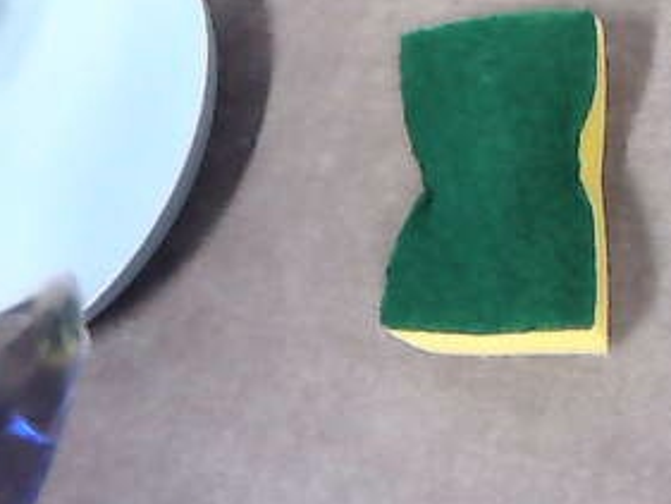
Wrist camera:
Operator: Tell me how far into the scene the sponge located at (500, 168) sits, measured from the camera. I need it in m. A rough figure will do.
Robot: Around 0.32 m
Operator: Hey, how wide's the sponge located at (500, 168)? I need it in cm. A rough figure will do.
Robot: Around 6 cm
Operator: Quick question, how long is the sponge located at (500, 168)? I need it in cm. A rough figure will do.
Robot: Around 10 cm
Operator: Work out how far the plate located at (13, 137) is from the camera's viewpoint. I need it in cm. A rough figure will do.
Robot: Around 44 cm
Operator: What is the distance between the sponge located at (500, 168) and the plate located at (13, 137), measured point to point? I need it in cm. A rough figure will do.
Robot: Around 23 cm
